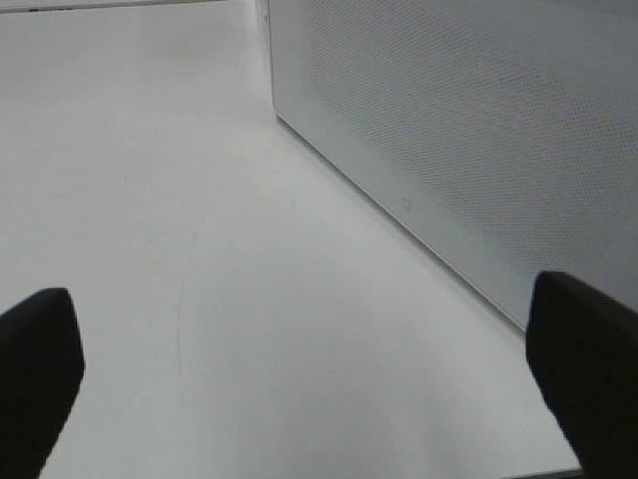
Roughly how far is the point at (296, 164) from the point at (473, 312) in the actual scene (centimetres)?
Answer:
About 20.0cm apart.
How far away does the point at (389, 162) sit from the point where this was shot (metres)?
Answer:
Around 0.424m.
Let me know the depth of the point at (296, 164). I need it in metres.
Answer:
I'd say 0.508m.
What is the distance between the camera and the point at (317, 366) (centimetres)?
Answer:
It's roughly 39.2cm from the lens.
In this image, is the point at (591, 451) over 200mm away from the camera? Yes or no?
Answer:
No
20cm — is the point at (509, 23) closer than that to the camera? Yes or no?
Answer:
No
